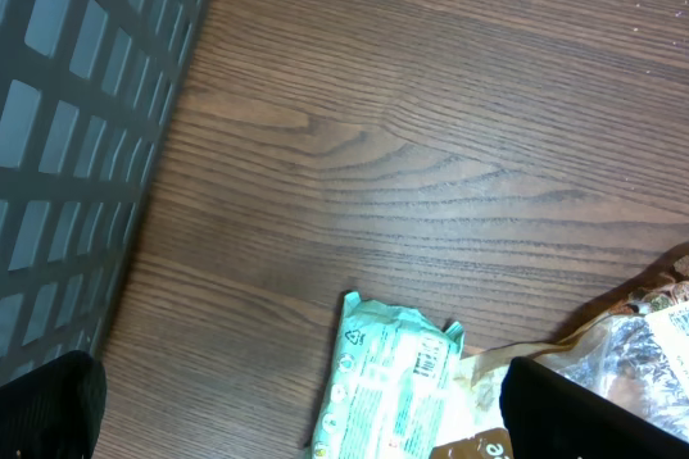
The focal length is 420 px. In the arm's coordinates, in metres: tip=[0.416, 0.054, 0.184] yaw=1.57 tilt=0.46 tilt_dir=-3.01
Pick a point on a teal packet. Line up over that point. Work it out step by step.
Teal packet: pixel (395, 357)
Spot straight below the gripper: (312, 279)
Offset right in the picture ≈ 0.052 m
Offset up in the picture ≈ -0.044 m
Picture right, in the arm's axes = (cos(yaw), sin(yaw)) = (cos(1.57), sin(1.57)) = (0.001, 1.000)
Picture up, in the arm's axes = (-sin(yaw), cos(yaw)) = (-1.000, 0.001)
Move = offset right × picture right + offset up × picture up = 0.052 × (0.001, 1.000) + (-0.044) × (-1.000, 0.001) = (0.044, 0.052) m
New position = tip + move = (0.416, 0.054) + (0.044, 0.052) = (0.460, 0.106) m
Distance to move = √(0.044² + 0.052²) = 0.068 m
Lined up already (within 0.02 m)? 0.068 ≥ 0.02, so no
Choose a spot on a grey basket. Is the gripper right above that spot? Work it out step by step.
Grey basket: pixel (34, 81)
Spot straight below the gripper: (312, 279)
Offset right in the picture ≈ -0.085 m
Offset up in the picture ≈ 0.080 m
Picture right, in the arm's axes = (cos(yaw), sin(yaw)) = (cos(1.57), sin(1.57)) = (0.001, 1.000)
Picture up, in the arm's axes = (-sin(yaw), cos(yaw)) = (-1.000, 0.001)
Move = offset right × picture right + offset up × picture up = -0.085 × (0.001, 1.000) + 0.080 × (-1.000, 0.001) = (-0.080, -0.085) m
New position = tip + move = (0.416, 0.054) + (-0.080, -0.085) = (0.336, -0.031) m
Distance to move = √((-0.080)² + (-0.085)²) = 0.117 m
Lined up (within 0.02 m)? 0.117 ≥ 0.02, so no
